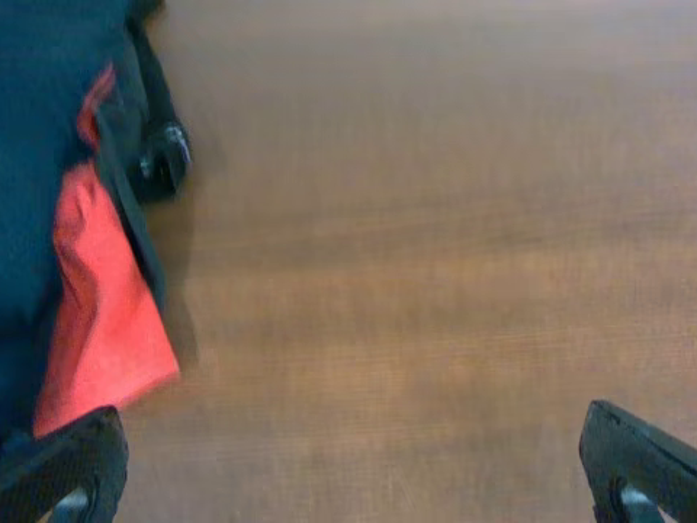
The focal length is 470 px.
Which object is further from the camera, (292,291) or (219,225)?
(219,225)

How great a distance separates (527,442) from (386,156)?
19.5 cm

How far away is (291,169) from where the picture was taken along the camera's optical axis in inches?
12.34

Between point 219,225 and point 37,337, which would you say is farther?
point 219,225

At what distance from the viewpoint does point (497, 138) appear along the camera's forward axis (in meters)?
0.318

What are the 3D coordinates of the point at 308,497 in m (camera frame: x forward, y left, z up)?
(0.192, 0.016, -0.096)

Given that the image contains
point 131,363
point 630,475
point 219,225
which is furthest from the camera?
point 219,225

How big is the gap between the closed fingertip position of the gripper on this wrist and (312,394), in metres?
0.127

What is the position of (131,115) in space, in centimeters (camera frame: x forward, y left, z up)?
(31.7, 14.5, 9.8)

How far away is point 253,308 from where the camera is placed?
9.78 inches

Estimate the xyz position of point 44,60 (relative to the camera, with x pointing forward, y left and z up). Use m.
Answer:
(0.324, 0.208, 0.138)

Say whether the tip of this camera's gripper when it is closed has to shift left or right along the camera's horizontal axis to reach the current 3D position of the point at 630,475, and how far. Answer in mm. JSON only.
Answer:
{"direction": "right", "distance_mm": 47}

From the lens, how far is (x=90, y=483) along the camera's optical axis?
0.275 ft

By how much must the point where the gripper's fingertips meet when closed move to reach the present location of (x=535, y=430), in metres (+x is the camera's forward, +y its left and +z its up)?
(0.106, -0.080, -0.039)

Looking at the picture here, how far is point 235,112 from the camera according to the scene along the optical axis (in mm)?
357

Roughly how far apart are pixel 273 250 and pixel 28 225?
0.414 ft

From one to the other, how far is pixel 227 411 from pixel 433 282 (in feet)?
0.398

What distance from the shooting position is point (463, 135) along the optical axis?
1.059 feet

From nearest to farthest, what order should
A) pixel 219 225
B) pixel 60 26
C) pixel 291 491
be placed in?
pixel 291 491, pixel 219 225, pixel 60 26

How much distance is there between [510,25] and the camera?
1.343 feet

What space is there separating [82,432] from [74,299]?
7.17 inches

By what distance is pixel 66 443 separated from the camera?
78mm

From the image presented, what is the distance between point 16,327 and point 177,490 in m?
0.108

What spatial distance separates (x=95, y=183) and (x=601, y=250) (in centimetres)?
28.9

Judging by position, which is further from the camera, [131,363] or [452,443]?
[131,363]

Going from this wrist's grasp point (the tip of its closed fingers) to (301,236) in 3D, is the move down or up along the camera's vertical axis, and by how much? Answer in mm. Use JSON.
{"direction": "up", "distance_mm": 49}

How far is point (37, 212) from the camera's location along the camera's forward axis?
250 millimetres
